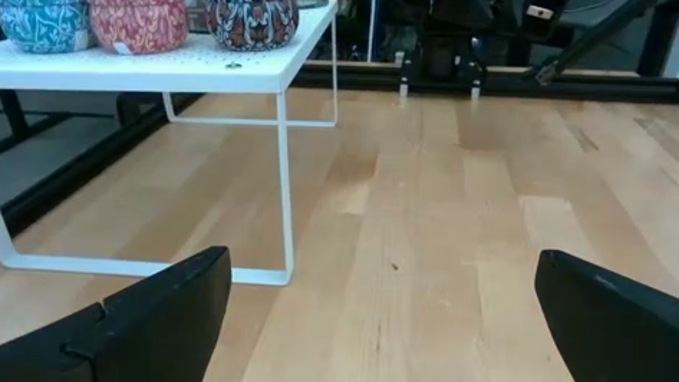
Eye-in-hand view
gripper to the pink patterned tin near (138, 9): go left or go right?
left
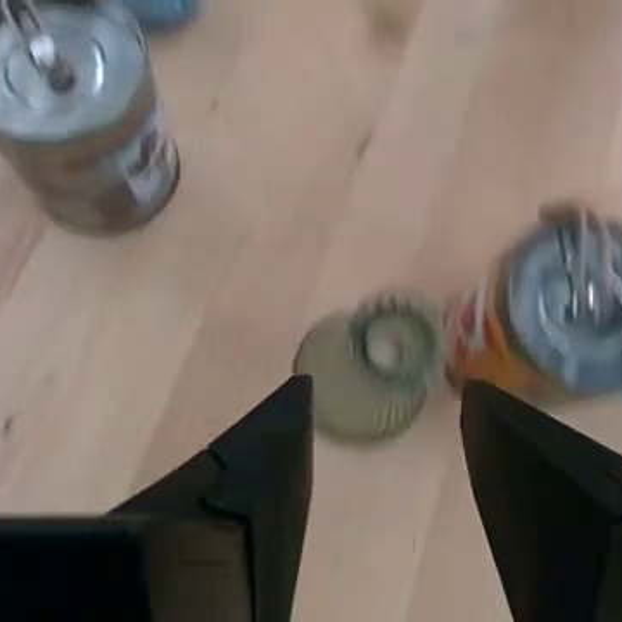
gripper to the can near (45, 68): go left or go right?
left
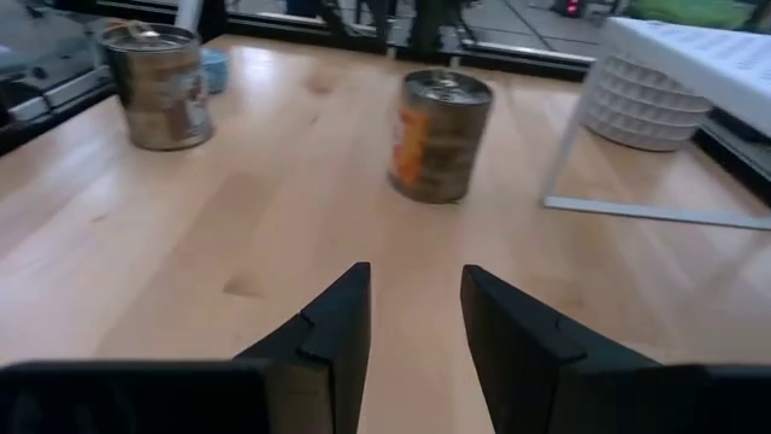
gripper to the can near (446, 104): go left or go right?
right
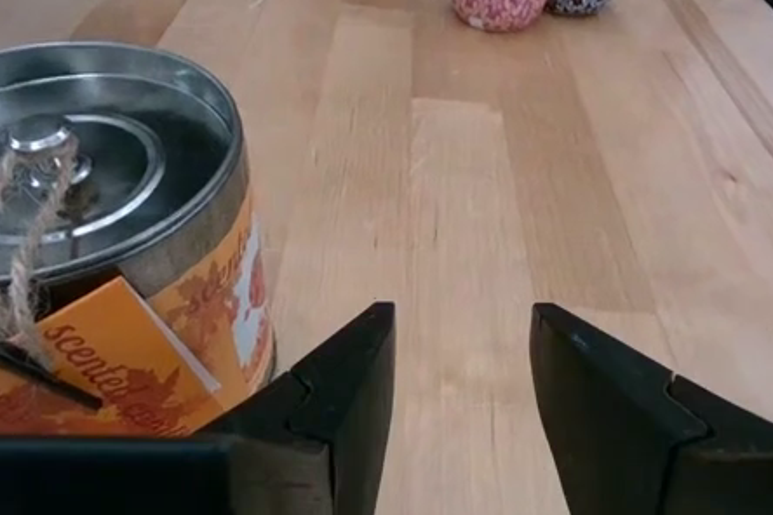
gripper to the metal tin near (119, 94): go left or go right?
left
